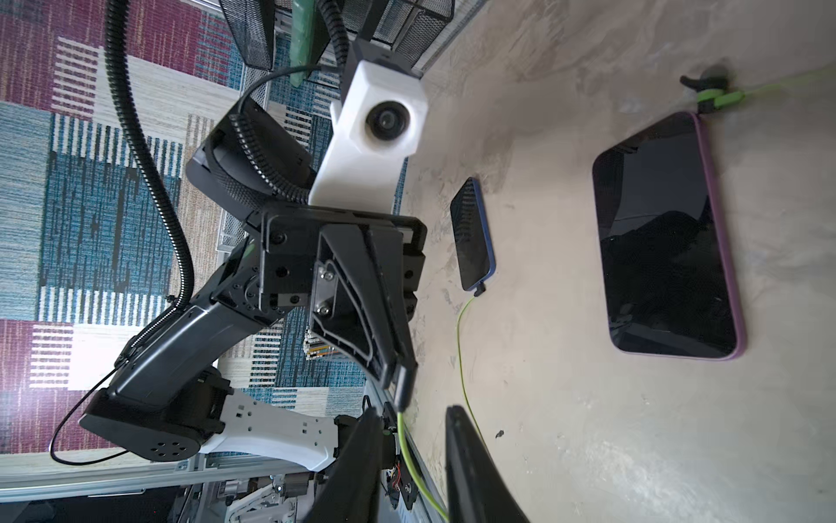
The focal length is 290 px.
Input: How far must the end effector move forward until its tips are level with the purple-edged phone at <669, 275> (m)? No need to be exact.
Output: 0.11 meters
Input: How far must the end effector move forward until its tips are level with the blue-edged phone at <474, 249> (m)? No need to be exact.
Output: 0.31 meters
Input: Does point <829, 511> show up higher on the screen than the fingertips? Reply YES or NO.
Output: NO
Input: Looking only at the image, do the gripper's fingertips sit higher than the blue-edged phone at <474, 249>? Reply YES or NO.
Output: NO
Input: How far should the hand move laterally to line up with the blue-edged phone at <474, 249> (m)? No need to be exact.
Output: 0.08 meters right
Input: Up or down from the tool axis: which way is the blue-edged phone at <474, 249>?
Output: down
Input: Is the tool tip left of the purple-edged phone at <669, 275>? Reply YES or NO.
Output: YES
